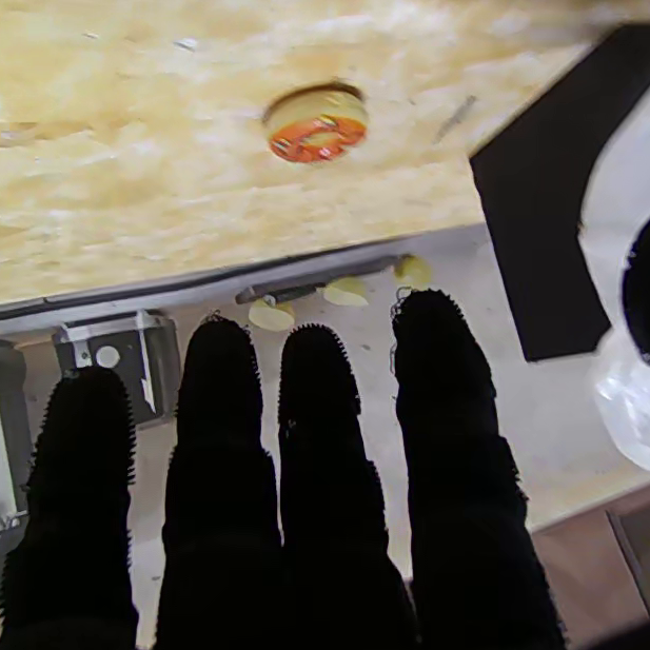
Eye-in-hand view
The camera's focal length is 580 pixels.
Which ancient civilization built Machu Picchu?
the Inca
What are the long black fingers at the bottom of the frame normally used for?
gripping and picking things up
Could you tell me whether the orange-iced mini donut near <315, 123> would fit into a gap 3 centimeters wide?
nope
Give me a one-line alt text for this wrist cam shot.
Four black fingers reach toward a light wood-look surface with a small orange-topped ring on it.
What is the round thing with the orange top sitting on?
a pale wood-look surface
